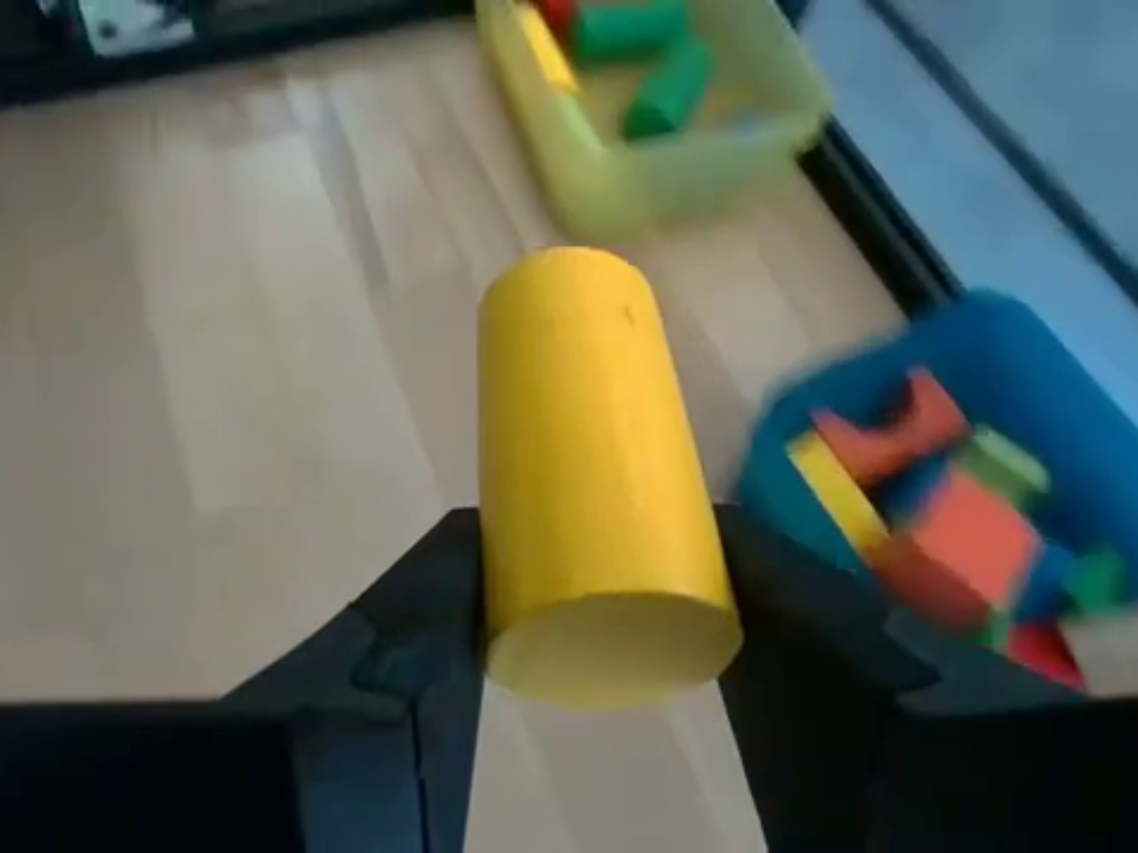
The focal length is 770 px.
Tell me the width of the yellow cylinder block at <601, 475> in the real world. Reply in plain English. To grasp the yellow cylinder block at <601, 475>, the gripper must open about 0.028 metres.
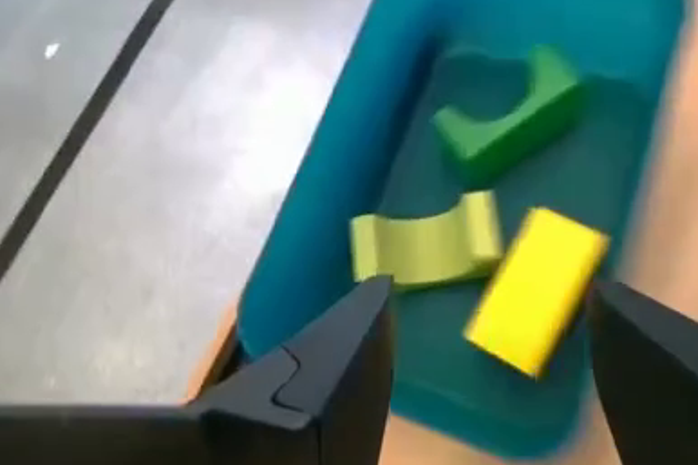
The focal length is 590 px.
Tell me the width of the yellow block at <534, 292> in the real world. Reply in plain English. To grasp the yellow block at <534, 292>, the gripper must open about 0.033 metres.
